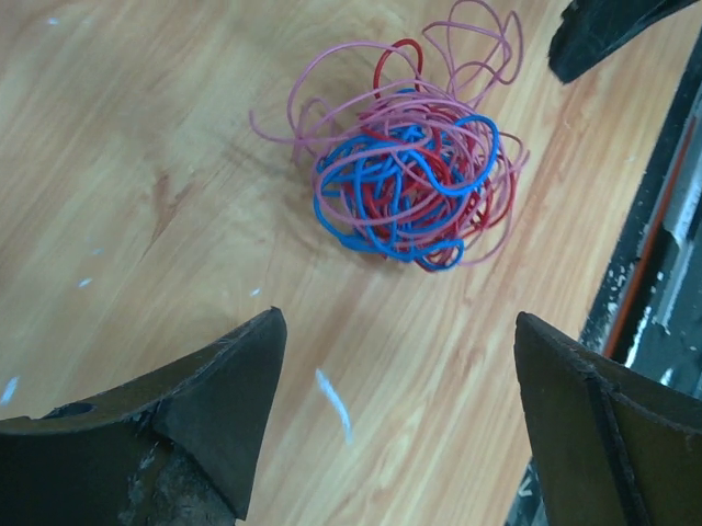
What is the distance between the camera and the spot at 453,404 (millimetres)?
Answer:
213 mm
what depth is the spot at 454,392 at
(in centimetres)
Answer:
21.3 cm
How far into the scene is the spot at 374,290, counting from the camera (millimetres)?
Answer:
199 mm
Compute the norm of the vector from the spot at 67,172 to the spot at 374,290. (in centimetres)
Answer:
11.4 cm
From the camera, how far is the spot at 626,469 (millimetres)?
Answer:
72 mm
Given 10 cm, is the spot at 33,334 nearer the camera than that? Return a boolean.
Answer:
false
